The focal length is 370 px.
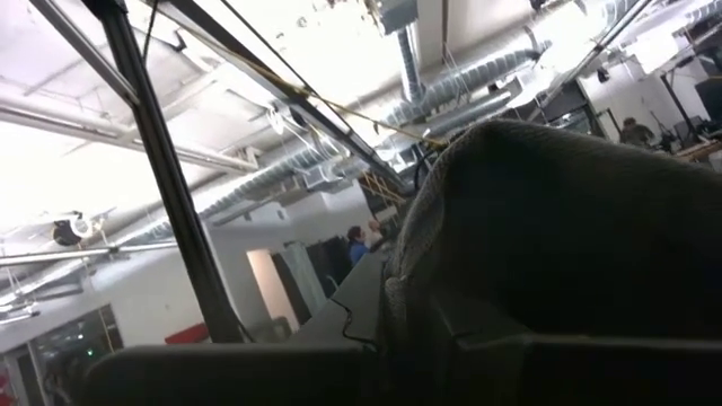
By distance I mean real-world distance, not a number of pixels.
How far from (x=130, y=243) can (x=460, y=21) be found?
479.1 centimetres

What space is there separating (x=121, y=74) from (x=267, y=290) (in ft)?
16.326

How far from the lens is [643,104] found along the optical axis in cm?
466.3

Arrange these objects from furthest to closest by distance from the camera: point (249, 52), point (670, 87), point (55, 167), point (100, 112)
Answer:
point (670, 87) → point (55, 167) → point (100, 112) → point (249, 52)

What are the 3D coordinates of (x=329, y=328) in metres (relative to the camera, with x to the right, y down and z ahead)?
(-0.005, 0.021, 0.062)

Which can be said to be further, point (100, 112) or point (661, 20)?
point (661, 20)

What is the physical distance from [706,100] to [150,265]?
6.628 meters

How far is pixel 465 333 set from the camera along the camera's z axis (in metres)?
0.062

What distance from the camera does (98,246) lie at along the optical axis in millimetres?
4531

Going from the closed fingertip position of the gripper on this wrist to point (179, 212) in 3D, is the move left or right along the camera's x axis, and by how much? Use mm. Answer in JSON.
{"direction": "left", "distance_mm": 290}

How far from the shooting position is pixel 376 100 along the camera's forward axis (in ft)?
14.106

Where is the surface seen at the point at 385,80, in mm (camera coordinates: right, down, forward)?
(311, -1390, 4046)

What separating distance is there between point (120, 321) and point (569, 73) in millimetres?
6788

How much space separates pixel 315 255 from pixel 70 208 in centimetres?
306.0

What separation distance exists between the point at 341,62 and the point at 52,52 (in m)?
2.120

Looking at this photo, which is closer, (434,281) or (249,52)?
(434,281)

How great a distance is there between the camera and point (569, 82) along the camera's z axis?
5.052 m

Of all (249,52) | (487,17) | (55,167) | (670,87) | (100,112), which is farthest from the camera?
(670,87)

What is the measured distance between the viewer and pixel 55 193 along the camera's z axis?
3602 millimetres

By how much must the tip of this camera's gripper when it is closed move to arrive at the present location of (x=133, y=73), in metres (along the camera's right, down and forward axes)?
(-0.384, -0.239, 0.496)

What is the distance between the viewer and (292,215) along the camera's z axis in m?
5.620

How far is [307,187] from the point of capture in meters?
5.696

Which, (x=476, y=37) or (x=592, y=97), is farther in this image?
(x=592, y=97)

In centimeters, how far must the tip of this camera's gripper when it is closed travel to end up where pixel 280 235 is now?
557.1

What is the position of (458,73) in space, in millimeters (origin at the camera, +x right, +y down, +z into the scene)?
(1204, -1571, 4327)

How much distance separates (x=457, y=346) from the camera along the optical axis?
0.061 m

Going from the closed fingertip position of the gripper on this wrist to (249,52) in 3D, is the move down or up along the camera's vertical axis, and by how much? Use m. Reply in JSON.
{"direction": "up", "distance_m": 0.717}
